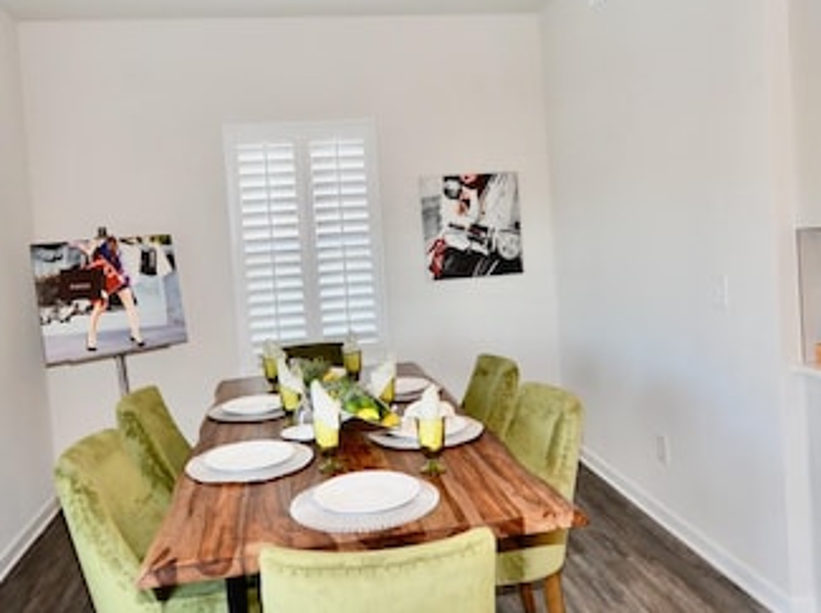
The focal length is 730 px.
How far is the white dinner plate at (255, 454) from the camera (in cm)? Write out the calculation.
Opposite edges: (201, 459), (299, 448)
Actual size: about 31.3 cm
Size in the image = sqrt((299 - 201)^2 + (459 - 448)^2) = 99 px
Distance = focal length * actual size / size in the image = 730 * 31.3 / 99 = 230.8 cm
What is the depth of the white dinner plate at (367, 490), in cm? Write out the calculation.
Opposite edges: (311, 492), (421, 492)
Actual size: about 28.8 cm
Size in the image = 421 - 311 = 110 px
Distance = focal length * actual size / size in the image = 730 * 28.8 / 110 = 191.1 cm
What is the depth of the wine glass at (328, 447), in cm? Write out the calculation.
Opposite edges: (325, 418), (334, 475)
Actual size: about 16.9 cm
Size in the image = sqrt((334 - 325)^2 + (475 - 418)^2) = 58 px
Distance = focal length * actual size / size in the image = 730 * 16.9 / 58 = 212.7 cm
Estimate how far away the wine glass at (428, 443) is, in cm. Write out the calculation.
Opposite edges: (430, 416), (430, 476)
Actual size: about 17.4 cm
Size in the image = 476 - 416 = 60 px
Distance = focal length * actual size / size in the image = 730 * 17.4 / 60 = 211.7 cm
